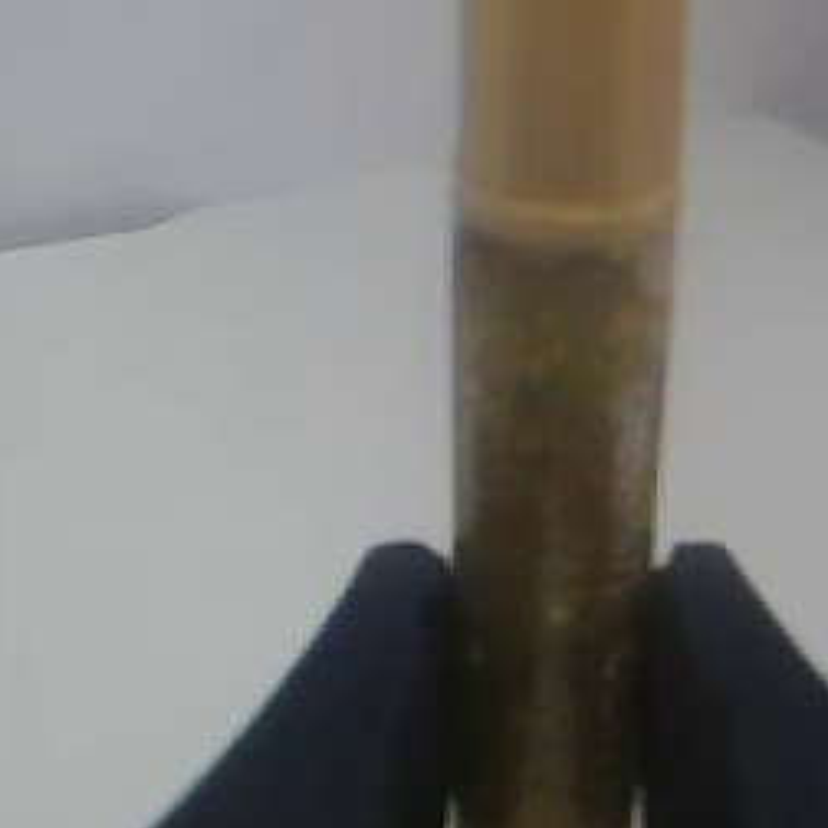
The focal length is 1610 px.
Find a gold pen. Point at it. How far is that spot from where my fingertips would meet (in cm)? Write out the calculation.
Where the fingertips would meet: pixel (547, 656), depth ≈ 12.0 cm
Gold pen: pixel (579, 156), depth ≈ 9.3 cm
Ahead = object depth − fingertip depth = 9.3 − 12.0 = -2.7 cm
Right of the fingertips ≈ 0.1 cm
Down from the fingertips ≈ -3.6 cm
Straight-line distance = √(ahead² + right² + down²) = √((-2.7)² + 0.1² + (-3.6)²) = 4.5 cm
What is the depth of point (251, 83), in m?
0.955
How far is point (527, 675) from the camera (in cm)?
10.6
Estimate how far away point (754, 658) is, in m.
0.098
